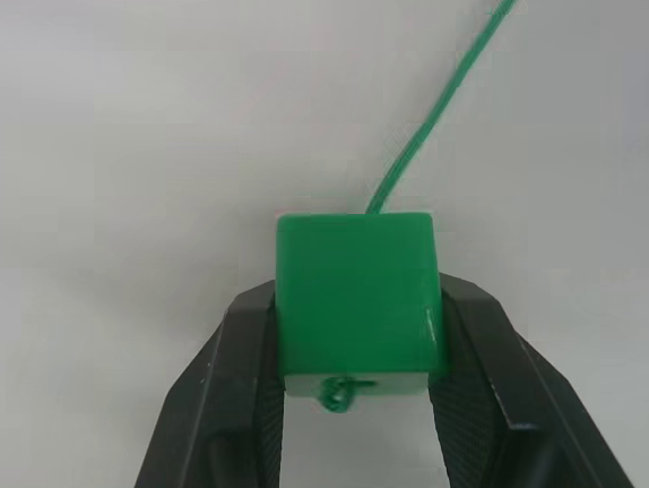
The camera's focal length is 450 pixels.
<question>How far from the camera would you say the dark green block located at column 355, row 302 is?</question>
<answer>around 7.5 cm</answer>
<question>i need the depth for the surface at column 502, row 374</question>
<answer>around 6.2 cm</answer>
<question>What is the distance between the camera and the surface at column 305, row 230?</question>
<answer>around 8.1 cm</answer>
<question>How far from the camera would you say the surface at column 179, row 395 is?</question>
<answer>around 6.3 cm</answer>
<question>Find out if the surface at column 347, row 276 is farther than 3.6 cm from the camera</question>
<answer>yes</answer>
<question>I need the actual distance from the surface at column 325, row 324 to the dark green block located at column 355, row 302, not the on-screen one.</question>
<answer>around 0.6 cm</answer>
